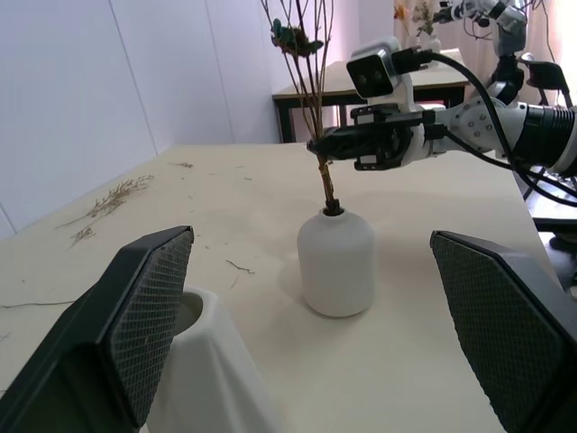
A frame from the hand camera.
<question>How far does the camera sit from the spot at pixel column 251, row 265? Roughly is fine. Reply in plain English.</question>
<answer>It's about 44 centimetres away.</answer>
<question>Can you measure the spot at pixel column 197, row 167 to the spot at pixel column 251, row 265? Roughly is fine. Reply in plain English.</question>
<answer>I'd say 47 centimetres.</answer>
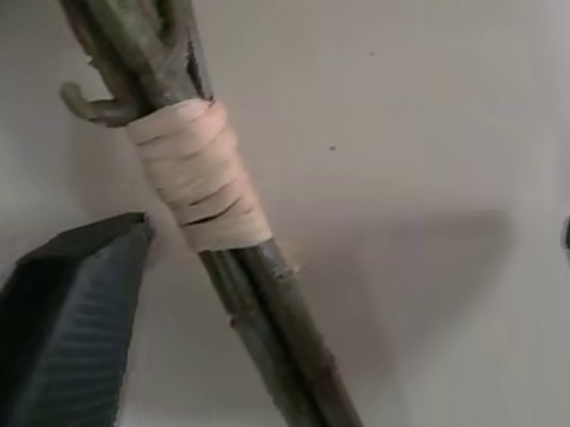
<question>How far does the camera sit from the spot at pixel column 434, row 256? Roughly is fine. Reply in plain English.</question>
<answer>It's about 11 centimetres away.</answer>
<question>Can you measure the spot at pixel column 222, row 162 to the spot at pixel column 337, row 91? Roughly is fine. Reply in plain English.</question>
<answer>I'd say 3 centimetres.</answer>
